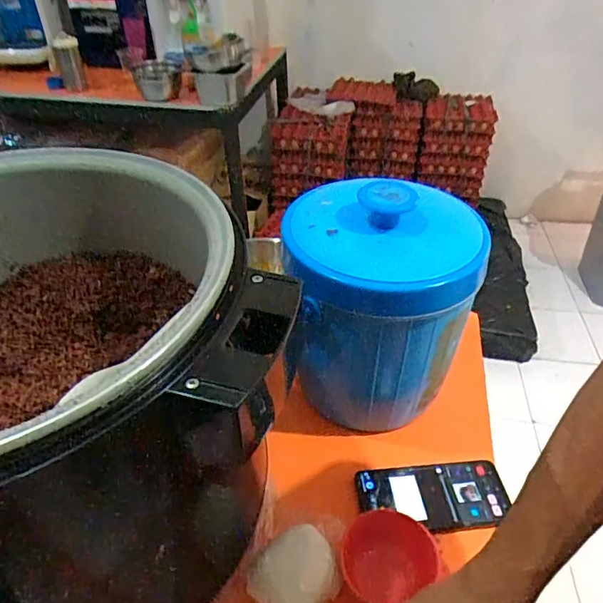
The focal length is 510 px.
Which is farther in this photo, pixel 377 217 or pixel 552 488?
pixel 377 217

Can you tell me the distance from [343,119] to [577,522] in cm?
195.6

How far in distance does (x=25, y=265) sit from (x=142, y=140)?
199.3 centimetres

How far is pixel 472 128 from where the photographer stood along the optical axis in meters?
2.237

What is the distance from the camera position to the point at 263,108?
92.40 inches

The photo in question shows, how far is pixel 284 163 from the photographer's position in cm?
218.0

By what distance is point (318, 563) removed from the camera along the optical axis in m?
0.467

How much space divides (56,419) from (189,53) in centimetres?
190.7

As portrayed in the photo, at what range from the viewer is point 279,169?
220.5 cm

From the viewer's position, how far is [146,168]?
0.476 meters

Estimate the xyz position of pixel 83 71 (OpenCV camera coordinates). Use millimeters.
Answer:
(-929, -981, 2159)

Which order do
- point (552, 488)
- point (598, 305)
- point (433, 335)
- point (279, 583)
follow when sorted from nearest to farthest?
point (552, 488) → point (279, 583) → point (433, 335) → point (598, 305)

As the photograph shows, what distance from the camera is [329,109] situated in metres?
2.371

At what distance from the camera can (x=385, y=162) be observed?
2.303 meters

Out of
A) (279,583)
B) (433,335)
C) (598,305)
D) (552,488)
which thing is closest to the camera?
(552,488)

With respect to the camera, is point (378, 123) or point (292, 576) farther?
point (378, 123)

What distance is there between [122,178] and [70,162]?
6.3 cm

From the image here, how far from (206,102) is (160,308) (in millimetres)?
1707

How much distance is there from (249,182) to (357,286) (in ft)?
6.408

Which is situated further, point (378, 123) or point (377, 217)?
point (378, 123)

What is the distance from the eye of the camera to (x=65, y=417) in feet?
0.827

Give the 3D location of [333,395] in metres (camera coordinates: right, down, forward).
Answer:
(0.036, 0.107, 0.578)

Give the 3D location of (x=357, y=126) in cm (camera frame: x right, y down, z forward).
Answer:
(25.0, -78.2, 226.0)
